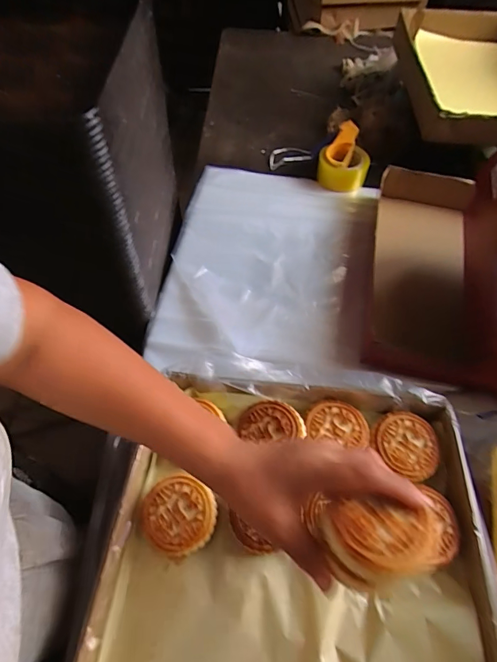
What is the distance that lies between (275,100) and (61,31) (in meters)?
0.63

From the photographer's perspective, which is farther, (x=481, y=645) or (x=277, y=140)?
(x=277, y=140)

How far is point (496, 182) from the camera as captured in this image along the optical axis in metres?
0.60

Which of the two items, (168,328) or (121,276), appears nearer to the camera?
(121,276)

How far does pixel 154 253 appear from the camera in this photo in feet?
2.31

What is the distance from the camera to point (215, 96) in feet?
3.59

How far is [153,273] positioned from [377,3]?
1220 mm

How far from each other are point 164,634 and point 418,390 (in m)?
0.37

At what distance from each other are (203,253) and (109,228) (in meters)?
0.26

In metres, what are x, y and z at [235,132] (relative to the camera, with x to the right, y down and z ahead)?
(-0.033, -0.528, 1.039)

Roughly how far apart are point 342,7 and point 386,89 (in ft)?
1.31

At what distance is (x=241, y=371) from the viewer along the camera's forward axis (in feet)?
1.62

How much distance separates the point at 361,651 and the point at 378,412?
0.775ft

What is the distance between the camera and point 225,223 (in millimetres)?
833

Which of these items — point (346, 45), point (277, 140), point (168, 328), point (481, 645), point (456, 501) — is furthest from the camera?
point (346, 45)

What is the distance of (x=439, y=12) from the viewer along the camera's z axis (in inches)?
39.42

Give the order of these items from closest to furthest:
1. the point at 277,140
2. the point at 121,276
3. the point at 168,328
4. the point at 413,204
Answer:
1. the point at 121,276
2. the point at 168,328
3. the point at 413,204
4. the point at 277,140

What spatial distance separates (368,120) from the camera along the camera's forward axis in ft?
3.11

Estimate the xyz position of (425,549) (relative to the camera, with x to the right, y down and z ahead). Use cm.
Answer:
(11.9, 14.7, 26.3)

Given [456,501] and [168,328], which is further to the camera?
[168,328]

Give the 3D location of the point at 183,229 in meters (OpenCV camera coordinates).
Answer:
(-0.136, -0.210, 0.811)

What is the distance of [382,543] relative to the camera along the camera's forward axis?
10.48 inches

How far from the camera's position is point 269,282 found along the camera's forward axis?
2.388 ft
